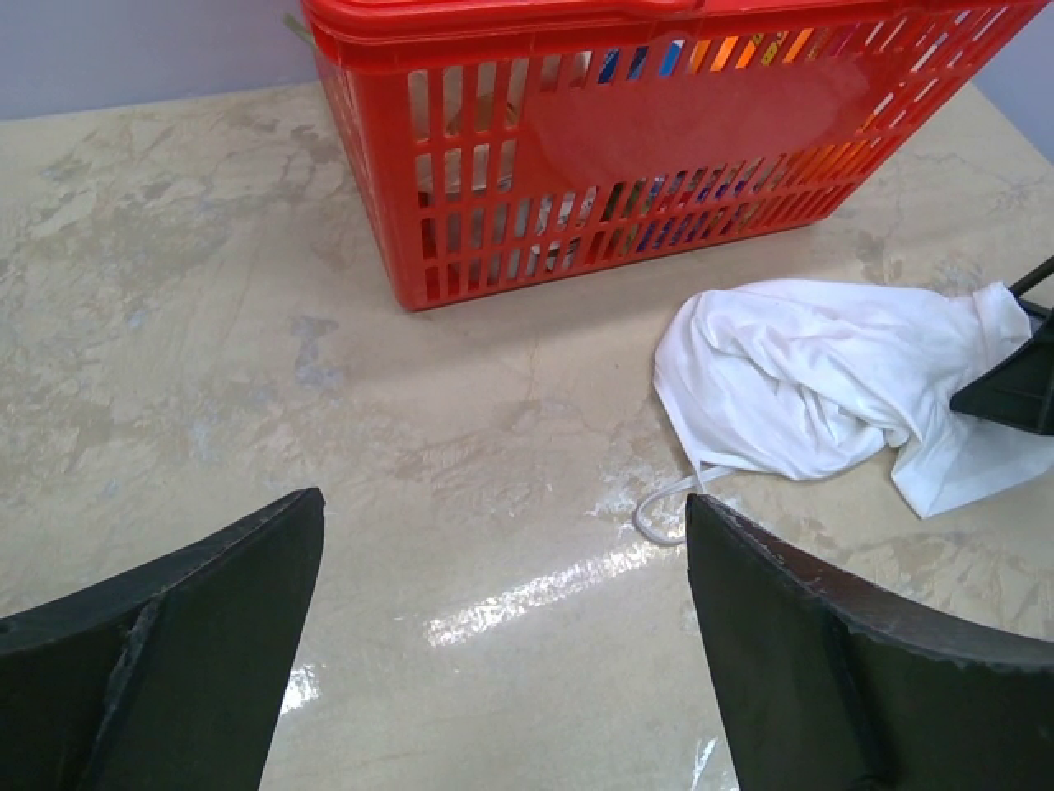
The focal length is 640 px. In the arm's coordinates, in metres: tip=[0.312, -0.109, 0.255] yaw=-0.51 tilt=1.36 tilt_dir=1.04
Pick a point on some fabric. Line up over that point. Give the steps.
Fabric: at (788, 378)
Where the gripper would land: (467, 657)
Offset right in the image ≈ 0.220 m
Offset up in the image ≈ 0.188 m
Image right, in the arm's axes = (cos(yaw), sin(yaw)) = (cos(-0.51), sin(-0.51)) = (0.873, -0.488)
Image up, in the arm's axes = (-sin(yaw), cos(yaw)) = (0.488, 0.873)
Move = offset right * image right + offset up * image up = 0.220 * (0.873, -0.488) + 0.188 * (0.488, 0.873) = (0.284, 0.057) m
New position = tip + move = (0.312, -0.109) + (0.284, 0.057) = (0.596, -0.052) m
Length of the move = sqrt(0.284^2 + 0.057^2) = 0.290 m
Lined up already (within 0.02 m)? 0.290 >= 0.02, so no
